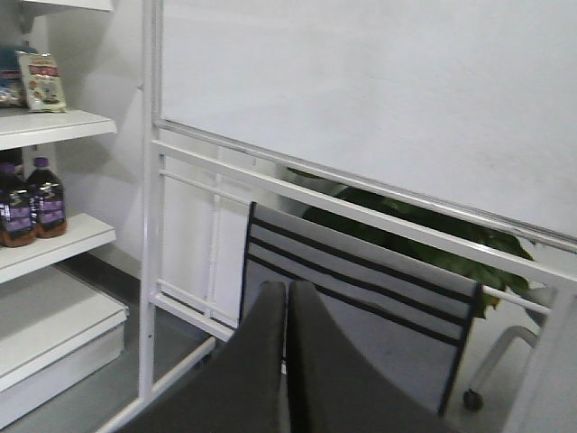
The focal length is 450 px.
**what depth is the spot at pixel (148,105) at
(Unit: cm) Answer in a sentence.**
The distance from the camera to the spot at pixel (148,105) is 87.5 cm.

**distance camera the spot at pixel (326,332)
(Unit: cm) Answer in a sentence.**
The distance from the camera to the spot at pixel (326,332) is 8.9 cm.

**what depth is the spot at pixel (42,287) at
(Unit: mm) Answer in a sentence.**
The distance between the lens and the spot at pixel (42,287) is 1412 mm.

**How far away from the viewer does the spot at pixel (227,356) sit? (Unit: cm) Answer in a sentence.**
From where the picture was taken, the spot at pixel (227,356) is about 8.0 cm away.

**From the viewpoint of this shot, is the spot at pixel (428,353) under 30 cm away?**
No.

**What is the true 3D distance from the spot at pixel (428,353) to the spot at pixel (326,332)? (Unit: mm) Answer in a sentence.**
The distance separating the spot at pixel (428,353) and the spot at pixel (326,332) is roughly 710 mm.

